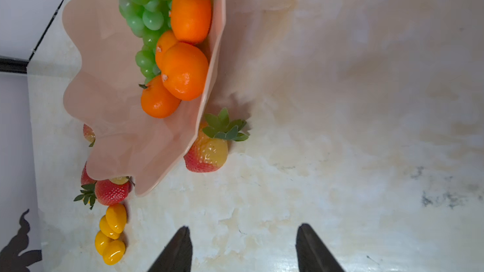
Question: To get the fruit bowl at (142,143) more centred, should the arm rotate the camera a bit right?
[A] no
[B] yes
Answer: A

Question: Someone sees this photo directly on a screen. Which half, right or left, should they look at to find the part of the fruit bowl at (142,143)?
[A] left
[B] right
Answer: A

